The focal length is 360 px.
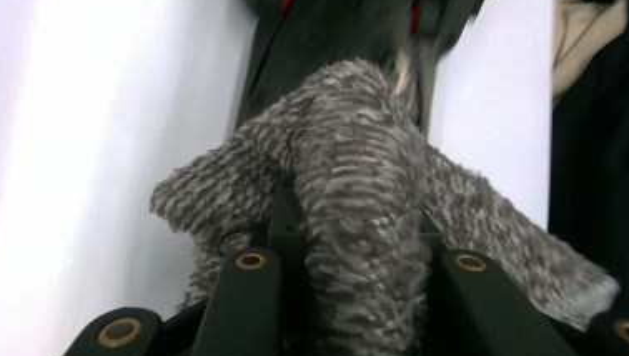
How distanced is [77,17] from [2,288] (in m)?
0.117

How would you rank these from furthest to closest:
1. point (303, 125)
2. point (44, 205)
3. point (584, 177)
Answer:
point (584, 177) → point (44, 205) → point (303, 125)

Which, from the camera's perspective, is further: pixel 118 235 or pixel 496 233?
pixel 118 235

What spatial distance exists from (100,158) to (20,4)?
0.075m

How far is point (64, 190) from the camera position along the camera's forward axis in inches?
5.76

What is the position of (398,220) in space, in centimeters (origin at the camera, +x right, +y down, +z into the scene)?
(1.6, 0.8, 7.1)

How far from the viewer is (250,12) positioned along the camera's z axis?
0.160 meters

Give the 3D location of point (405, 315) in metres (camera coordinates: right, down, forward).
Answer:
(0.017, 0.025, 0.067)

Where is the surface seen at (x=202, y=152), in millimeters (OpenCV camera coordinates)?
(-48, -11, 153)

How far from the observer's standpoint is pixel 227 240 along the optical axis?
0.320 ft

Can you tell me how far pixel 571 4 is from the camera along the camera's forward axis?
1.022ft

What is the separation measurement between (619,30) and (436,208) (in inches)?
11.55

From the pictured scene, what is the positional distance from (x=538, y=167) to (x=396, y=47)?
0.092 m

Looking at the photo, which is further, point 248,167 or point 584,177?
point 584,177

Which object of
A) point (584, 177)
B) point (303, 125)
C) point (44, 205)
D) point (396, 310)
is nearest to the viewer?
point (396, 310)

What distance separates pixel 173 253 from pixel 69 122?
2.79 inches

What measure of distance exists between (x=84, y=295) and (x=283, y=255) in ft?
0.376

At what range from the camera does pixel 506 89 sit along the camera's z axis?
0.555 feet

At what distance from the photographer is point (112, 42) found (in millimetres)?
153

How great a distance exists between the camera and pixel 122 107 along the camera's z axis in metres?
0.151

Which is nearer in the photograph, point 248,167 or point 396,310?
point 396,310

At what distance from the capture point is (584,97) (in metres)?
0.258

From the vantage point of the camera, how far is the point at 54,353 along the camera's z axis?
0.140 meters
